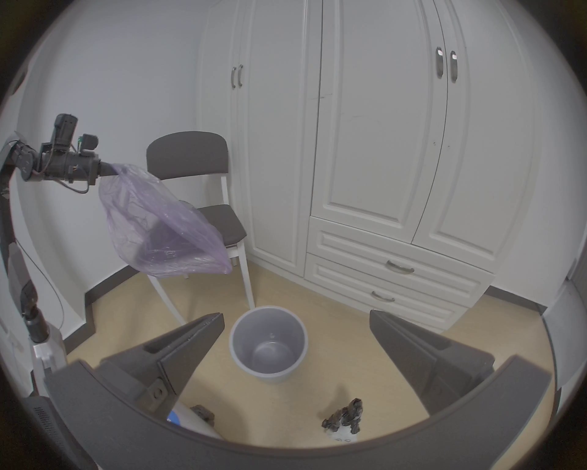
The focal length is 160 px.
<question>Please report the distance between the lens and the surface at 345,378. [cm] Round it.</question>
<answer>47 cm.</answer>
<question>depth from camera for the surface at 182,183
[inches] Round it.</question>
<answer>39 in.</answer>
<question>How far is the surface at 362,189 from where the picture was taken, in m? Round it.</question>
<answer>0.50 m.</answer>
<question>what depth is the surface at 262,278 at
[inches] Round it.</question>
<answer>37 in.</answer>
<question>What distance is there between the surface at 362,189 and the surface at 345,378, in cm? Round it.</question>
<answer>71 cm.</answer>
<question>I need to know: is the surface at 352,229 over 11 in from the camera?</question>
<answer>Yes.</answer>
